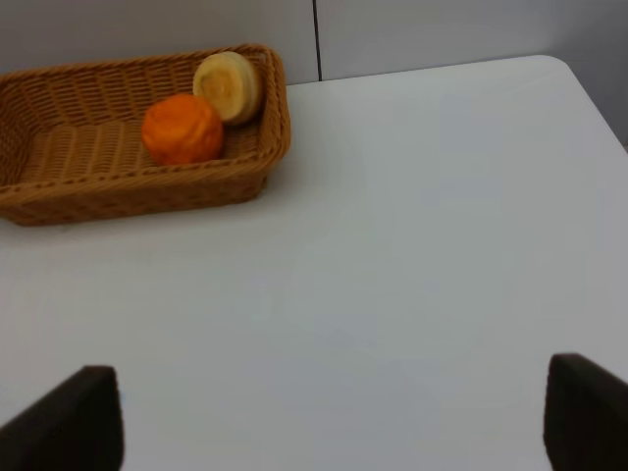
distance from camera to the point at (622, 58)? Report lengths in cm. About 70.0 cm.
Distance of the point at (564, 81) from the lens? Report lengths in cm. About 64.7 cm.
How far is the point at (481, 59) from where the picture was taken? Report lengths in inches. About 26.9 in.
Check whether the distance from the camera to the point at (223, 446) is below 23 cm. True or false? False.
